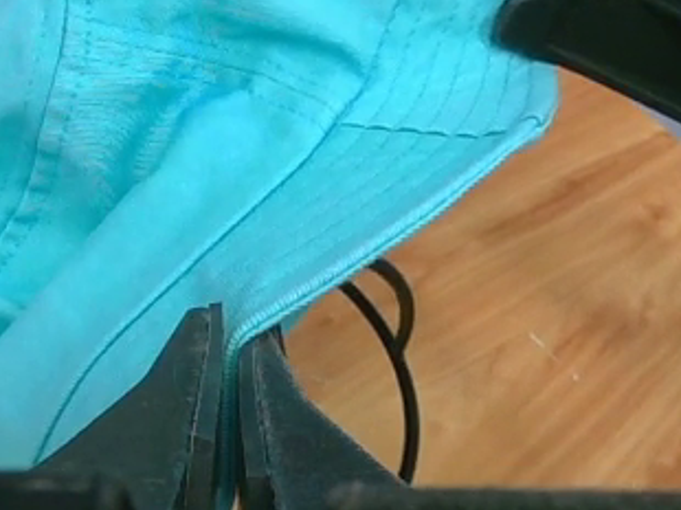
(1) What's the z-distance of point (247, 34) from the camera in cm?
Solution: Close to 21.5 centimetres.
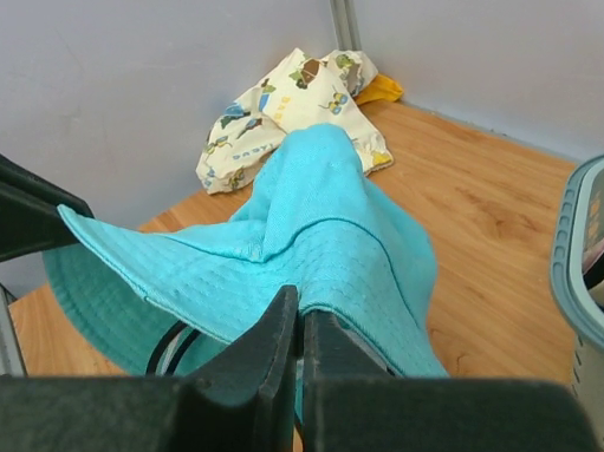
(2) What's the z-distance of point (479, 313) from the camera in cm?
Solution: Close to 47.1 centimetres.
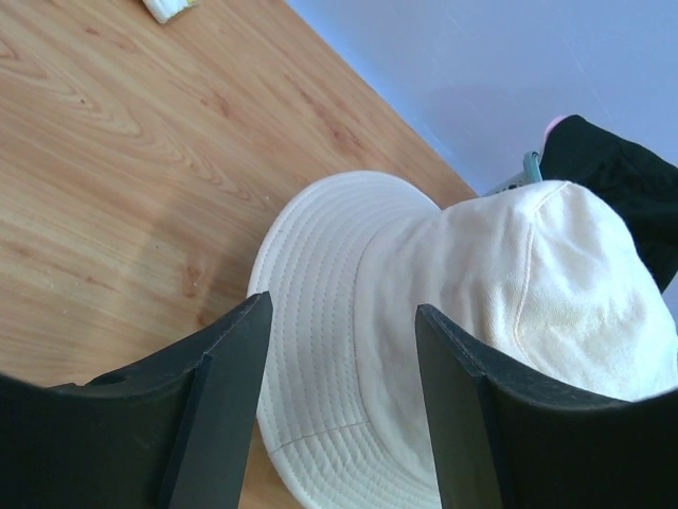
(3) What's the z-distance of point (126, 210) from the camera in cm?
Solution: Close to 29.1 centimetres.
